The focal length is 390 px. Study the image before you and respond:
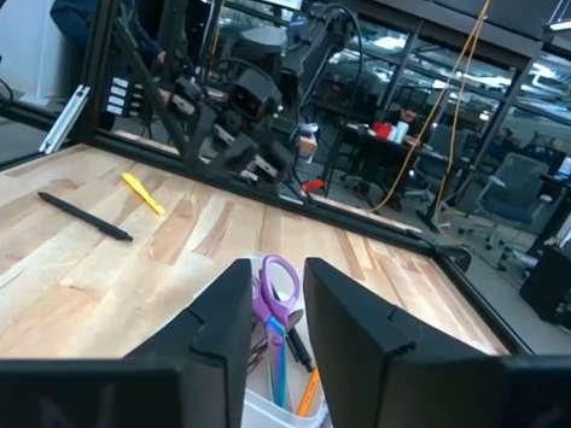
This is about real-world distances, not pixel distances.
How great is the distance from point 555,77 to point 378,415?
204.80 inches

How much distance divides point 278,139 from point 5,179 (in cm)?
36.4

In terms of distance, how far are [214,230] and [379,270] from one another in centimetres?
26.4

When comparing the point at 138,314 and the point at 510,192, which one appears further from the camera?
the point at 510,192

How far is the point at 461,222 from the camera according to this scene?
163.33 inches

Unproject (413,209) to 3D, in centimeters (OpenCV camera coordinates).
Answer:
(136.1, -5.2, 435.6)

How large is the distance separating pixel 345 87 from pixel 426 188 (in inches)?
53.87

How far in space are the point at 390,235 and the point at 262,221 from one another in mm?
264

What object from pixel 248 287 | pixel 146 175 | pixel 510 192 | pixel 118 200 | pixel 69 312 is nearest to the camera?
pixel 248 287

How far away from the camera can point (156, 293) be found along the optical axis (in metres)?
0.381

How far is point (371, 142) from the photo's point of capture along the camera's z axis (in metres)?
3.968

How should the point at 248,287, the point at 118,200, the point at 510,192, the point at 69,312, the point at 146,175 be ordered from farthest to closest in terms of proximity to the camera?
the point at 510,192 > the point at 146,175 > the point at 118,200 > the point at 69,312 > the point at 248,287

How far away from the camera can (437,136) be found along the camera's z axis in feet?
14.095

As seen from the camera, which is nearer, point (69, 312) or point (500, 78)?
point (69, 312)

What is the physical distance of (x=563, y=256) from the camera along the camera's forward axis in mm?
3032

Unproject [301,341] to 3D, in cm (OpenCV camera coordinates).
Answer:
(1.4, 12.3, 38.2)

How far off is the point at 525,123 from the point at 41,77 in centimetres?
482.9

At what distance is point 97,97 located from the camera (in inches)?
27.33

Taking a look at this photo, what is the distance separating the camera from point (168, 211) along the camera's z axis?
559 millimetres

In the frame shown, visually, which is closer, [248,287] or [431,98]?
[248,287]

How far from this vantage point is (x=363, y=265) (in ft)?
2.045

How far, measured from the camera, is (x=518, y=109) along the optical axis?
14.230ft

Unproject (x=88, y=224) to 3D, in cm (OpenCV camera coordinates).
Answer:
(-23.7, 1.3, 45.3)
